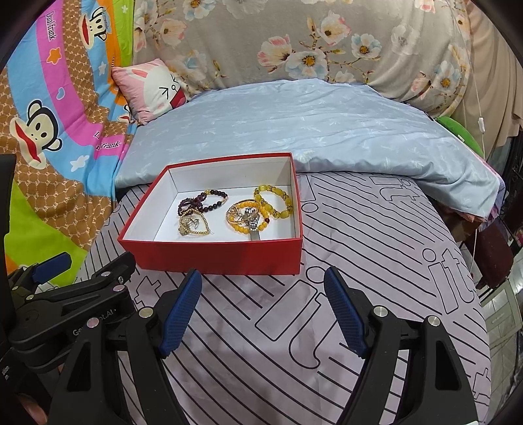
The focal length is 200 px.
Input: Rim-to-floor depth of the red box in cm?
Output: 6.3
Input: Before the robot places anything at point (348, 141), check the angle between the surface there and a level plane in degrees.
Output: 3
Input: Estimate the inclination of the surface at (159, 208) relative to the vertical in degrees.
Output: 1
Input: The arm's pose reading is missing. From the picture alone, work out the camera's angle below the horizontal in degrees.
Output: 44
